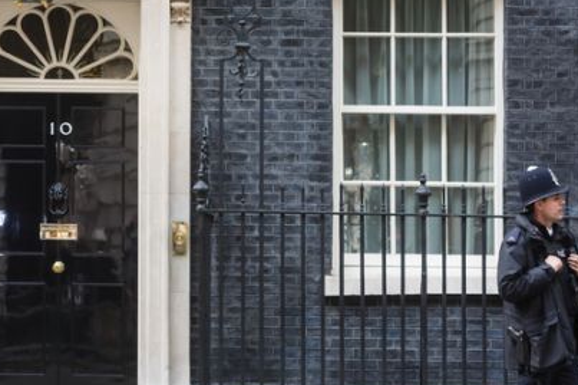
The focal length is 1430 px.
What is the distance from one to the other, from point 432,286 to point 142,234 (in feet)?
7.05

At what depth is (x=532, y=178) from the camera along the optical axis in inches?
317

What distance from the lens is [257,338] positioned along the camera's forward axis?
34.2 ft

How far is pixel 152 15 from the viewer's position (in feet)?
34.1

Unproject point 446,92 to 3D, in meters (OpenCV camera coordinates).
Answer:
(1.19, -0.76, 10.88)

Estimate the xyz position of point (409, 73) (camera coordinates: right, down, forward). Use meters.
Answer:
(0.92, -0.90, 10.91)

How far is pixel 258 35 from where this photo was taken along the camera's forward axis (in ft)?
34.5

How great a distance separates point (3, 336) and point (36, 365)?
0.33 m

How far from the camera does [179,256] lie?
34.1ft

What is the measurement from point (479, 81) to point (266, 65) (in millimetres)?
1665

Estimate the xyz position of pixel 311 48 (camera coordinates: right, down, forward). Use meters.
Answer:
(0.17, -1.06, 10.51)

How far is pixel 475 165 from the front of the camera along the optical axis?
10861mm

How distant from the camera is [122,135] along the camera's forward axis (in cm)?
1065

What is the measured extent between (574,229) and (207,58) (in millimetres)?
2980

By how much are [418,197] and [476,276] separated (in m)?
0.96

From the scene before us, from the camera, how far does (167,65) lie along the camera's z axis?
10.3 meters

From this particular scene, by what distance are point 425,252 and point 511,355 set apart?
60.2 inches

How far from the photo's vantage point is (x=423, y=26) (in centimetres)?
1092
